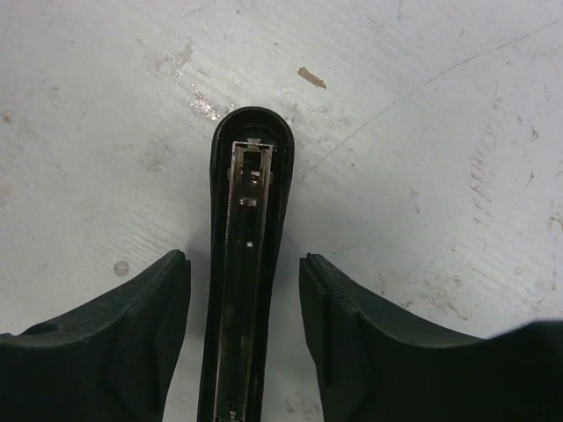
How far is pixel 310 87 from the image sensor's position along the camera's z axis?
0.494 ft

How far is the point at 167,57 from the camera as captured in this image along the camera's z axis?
5.75 inches

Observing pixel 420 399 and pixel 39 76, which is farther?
pixel 39 76

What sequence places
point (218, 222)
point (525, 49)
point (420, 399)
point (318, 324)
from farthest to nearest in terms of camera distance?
point (525, 49) > point (218, 222) > point (318, 324) > point (420, 399)

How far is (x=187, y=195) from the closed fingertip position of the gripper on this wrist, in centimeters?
3.4

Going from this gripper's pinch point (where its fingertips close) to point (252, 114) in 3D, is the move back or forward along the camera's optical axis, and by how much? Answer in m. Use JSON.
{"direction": "back", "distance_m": 0.023}

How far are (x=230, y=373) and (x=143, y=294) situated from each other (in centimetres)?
6.0

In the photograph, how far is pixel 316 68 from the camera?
0.491ft

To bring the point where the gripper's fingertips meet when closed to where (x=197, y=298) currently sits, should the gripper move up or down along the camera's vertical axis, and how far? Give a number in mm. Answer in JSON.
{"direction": "down", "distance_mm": 19}

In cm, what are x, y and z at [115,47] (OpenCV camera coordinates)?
(-6.5, -6.4, 14.4)

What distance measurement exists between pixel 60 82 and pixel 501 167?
180 mm

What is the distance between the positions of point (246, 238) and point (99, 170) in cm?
7.1

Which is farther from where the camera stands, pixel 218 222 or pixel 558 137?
pixel 558 137

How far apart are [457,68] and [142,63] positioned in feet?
0.403

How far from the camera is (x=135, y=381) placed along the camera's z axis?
76 mm

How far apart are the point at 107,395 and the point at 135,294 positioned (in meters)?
0.034

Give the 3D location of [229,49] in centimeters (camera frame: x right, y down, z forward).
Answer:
(-2.0, -6.3, 14.7)

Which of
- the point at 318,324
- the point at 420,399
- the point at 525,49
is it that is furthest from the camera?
the point at 525,49

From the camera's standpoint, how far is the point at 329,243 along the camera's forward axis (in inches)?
6.27

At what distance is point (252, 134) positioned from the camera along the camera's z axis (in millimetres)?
126

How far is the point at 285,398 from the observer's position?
0.167 m

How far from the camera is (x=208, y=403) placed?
0.455 feet

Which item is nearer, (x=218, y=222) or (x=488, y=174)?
(x=218, y=222)

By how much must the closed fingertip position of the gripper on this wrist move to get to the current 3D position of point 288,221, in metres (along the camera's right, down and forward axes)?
(0.017, -0.014, 0.008)

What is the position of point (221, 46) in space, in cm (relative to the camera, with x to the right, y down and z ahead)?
(-2.4, -6.4, 14.7)

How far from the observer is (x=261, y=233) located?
0.131 metres

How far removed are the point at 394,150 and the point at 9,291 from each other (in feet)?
0.566
